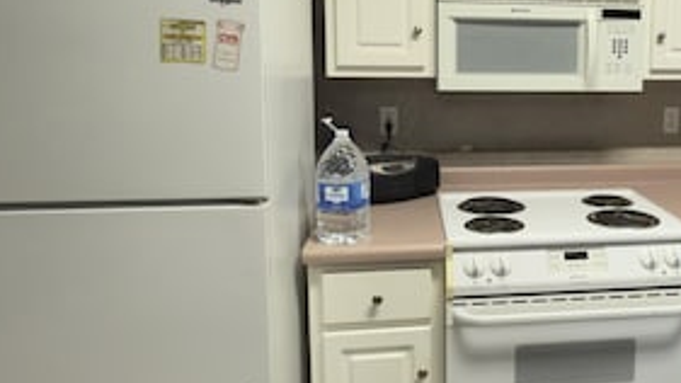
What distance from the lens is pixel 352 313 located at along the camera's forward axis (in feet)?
6.09

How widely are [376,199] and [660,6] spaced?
1.20 meters

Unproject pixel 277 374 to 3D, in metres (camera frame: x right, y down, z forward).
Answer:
(-0.12, 0.43, 1.67)

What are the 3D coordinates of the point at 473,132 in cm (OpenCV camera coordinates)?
(54, -24, 244)

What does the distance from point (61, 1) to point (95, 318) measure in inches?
26.4

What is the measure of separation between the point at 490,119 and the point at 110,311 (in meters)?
1.47

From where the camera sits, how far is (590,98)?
2.36 metres

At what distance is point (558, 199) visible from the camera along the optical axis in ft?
7.07

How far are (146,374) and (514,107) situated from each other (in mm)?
1541

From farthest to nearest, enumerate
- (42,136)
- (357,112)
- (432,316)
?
1. (357,112)
2. (432,316)
3. (42,136)

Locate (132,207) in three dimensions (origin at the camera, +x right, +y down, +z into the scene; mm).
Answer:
(-415, 24, 1524)

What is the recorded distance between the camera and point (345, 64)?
2.13 metres

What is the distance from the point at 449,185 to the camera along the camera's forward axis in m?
2.41

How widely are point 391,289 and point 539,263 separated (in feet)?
1.39

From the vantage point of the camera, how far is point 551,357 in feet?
5.80

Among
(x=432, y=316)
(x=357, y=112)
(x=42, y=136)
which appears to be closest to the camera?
(x=42, y=136)

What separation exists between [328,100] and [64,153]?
114 centimetres

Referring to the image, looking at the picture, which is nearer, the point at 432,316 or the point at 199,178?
the point at 199,178

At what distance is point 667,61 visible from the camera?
6.50 feet

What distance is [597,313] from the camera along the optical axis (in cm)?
169

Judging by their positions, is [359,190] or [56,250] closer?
[56,250]

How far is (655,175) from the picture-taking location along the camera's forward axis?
2.35 meters
